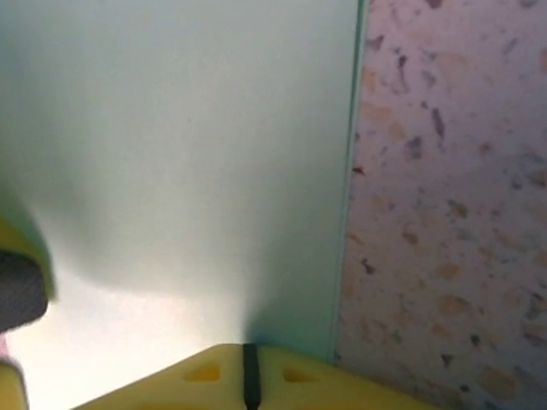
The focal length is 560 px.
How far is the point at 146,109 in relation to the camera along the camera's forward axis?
0.083 m

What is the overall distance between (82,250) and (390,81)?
0.072 m

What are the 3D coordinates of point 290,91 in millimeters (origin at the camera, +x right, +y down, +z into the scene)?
(2, -14, 69)

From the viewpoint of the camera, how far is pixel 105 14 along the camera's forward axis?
3.16 inches

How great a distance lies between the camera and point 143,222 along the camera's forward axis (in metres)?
0.094

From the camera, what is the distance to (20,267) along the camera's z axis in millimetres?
110

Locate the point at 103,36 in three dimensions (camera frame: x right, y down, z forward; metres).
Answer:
(-0.026, -0.026, 0.082)

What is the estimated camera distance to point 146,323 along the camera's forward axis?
10.8cm

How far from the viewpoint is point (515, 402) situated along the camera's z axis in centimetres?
6.8

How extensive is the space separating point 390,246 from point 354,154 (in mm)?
12

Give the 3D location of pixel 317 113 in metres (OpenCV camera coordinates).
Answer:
(0.005, -0.011, 0.069)

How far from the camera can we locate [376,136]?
0.218 ft

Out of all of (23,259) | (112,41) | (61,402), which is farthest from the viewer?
(61,402)

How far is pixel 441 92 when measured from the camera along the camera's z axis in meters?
0.060

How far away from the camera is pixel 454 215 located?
0.064 meters

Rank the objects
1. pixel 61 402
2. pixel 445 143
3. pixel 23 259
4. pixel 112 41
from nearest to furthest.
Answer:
pixel 445 143 → pixel 112 41 → pixel 23 259 → pixel 61 402

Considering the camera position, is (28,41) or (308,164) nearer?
(308,164)

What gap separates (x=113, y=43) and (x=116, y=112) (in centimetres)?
1.1

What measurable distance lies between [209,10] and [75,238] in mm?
58

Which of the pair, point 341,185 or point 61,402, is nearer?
point 341,185

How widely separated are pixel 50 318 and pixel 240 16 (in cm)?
9.2

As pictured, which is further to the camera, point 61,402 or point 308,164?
point 61,402

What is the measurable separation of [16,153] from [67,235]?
0.019 meters
